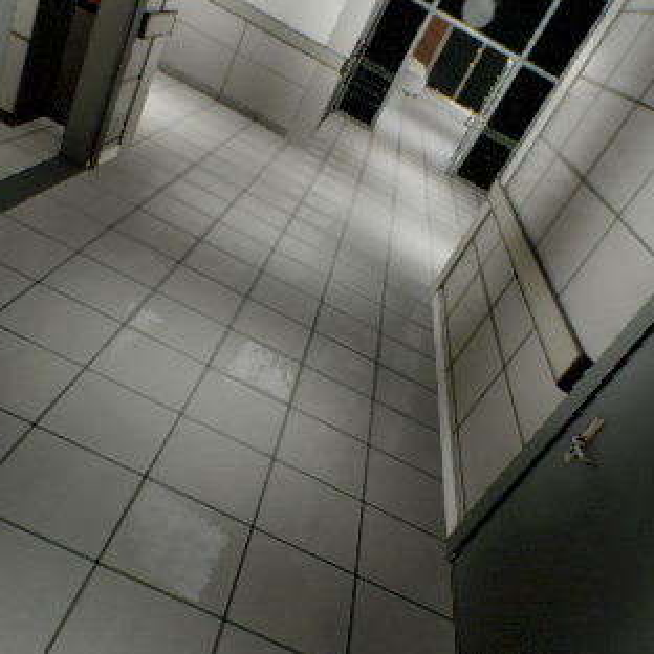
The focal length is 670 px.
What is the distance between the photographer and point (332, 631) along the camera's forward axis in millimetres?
2528

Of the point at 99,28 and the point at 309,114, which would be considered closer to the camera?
the point at 99,28

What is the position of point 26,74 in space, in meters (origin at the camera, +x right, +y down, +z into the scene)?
(-2.14, -1.76, 4.84)

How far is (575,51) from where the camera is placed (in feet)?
35.9

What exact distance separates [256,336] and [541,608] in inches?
93.7

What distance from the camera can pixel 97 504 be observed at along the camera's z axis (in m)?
2.51

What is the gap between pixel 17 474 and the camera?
245cm

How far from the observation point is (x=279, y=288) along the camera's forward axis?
491 cm

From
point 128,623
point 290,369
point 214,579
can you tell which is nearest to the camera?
point 128,623

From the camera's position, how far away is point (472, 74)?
23.6 m

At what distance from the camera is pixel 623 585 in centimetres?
204

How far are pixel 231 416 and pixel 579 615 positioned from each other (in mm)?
1860

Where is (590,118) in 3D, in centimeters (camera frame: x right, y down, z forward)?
(174, -136, 468)

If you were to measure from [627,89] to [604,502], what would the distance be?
2.93m

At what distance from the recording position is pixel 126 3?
448cm

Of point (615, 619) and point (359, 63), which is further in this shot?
point (359, 63)

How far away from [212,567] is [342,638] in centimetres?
58

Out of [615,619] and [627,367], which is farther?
[627,367]

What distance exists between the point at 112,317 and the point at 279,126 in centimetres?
558

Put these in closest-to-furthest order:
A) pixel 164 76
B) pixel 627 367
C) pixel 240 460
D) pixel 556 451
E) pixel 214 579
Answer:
1. pixel 214 579
2. pixel 627 367
3. pixel 556 451
4. pixel 240 460
5. pixel 164 76

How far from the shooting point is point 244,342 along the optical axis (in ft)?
13.2

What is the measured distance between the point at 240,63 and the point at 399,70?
3789 mm

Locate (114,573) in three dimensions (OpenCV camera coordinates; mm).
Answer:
(-760, 881, 2288)
